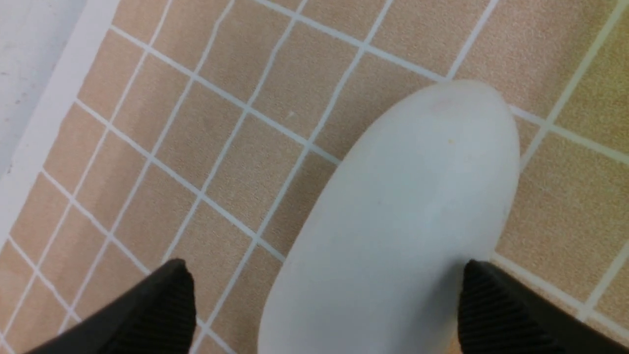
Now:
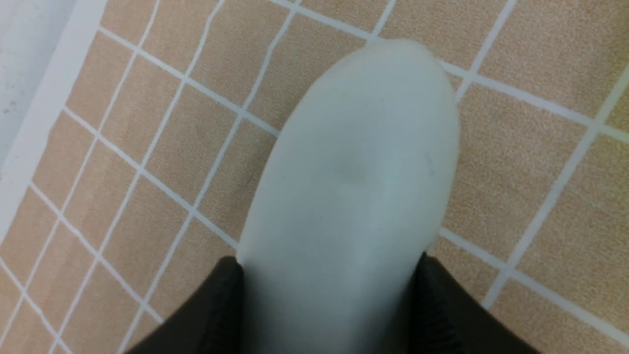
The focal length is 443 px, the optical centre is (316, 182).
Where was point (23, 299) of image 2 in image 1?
[36, 276]
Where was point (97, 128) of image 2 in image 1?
[109, 119]
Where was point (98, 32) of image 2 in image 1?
[110, 30]
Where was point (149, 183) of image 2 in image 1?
[159, 170]
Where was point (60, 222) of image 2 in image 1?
[72, 205]
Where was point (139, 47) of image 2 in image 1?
[150, 46]
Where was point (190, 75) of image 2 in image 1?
[199, 73]
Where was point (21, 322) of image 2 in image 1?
[33, 298]
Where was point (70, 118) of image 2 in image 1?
[82, 110]
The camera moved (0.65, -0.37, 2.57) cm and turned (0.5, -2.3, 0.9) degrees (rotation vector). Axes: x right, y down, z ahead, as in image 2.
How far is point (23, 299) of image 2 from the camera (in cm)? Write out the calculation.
In image 1: (36, 276)
Lens distortion: small
With the camera's turn undone = (36, 276) rotated by (-0.5, 2.3, -0.9) degrees = (61, 282)
Disparity in x = 61 - 23 = 38 px
Pixels from centre = 61 - 316 = -255 px
Depth = (focal length · move right - pixels from centre · move ahead) / disparity = (443 · 0.65 - (-255) · 2.57) / 38 = (287.95 - (-655.35)) / 38 = 943.3 / 38 = 24.8 cm
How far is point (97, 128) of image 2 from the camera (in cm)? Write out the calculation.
In image 1: (109, 119)
Lens distortion: small
With the camera's turn undone = (109, 119) rotated by (-0.5, 2.3, -0.9) degrees = (130, 127)
Disparity in x = 130 - 97 = 33 px
Pixels from centre = 130 - 316 = -186 px
Depth = (focal length · move right - pixels from centre · move ahead) / disparity = (443 · 0.65 - (-186) · 2.57) / 33 = (287.95 - (-478.02)) / 33 = 765.97 / 33 = 23.2 cm
